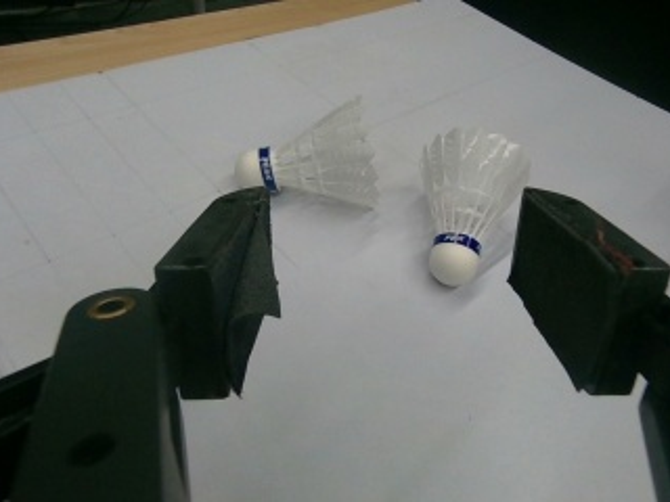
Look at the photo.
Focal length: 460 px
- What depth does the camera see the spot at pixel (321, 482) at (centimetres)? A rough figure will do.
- 17 cm
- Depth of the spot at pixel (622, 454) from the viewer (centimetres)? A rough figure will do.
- 19 cm
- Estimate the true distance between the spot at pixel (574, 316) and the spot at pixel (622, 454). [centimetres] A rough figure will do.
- 15 cm
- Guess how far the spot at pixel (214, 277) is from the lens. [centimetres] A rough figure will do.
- 8 cm
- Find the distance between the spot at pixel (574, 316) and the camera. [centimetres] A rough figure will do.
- 8 cm
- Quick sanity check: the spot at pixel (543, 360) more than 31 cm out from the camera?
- no
